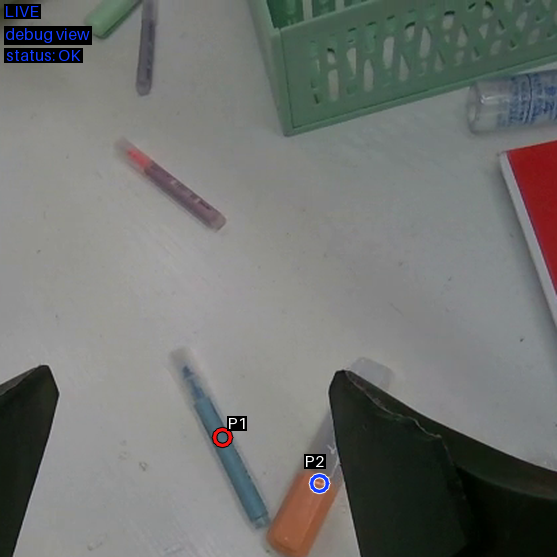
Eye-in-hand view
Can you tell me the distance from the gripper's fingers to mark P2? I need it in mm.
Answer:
161 millimetres
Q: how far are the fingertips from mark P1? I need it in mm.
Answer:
167 millimetres
